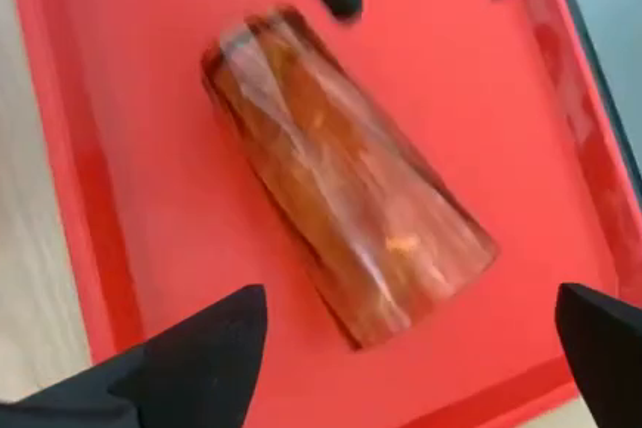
What planar move lines the claw up with the cup at (349, 174), no forward motion? [centimetres] -> left 1.7, up 0.4
